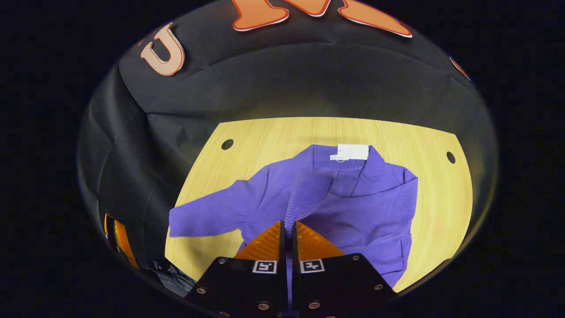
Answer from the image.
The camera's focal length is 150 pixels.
| distant one of the garment seen at (353,212), the surface at (250,265) | The garment seen at (353,212). |
| distance camera to the surface at (201,108) | 47.2 centimeters. |
| more distant: the surface at (361,195) or the surface at (290,176) | The surface at (290,176). |
| the surface at (338,72) range from camera | 25.2 centimeters. |
